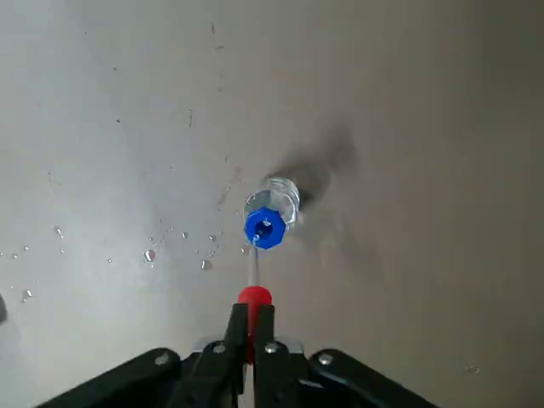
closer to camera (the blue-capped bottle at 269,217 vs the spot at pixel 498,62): the blue-capped bottle at 269,217
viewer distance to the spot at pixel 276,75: 34.6 cm
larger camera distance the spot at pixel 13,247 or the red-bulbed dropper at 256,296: the spot at pixel 13,247
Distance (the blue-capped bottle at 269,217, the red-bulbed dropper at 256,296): 12.7 cm
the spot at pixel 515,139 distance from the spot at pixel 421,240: 14.3 cm
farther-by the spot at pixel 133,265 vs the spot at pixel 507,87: 9.3 cm
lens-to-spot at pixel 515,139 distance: 34.4 cm
